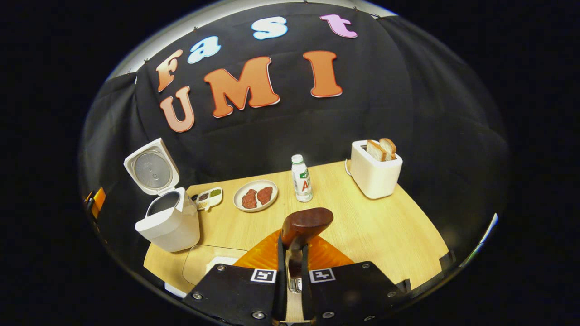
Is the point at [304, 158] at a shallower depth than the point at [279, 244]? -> No.
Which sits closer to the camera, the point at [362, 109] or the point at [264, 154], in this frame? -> point at [362, 109]
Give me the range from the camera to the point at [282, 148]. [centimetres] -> 78.2
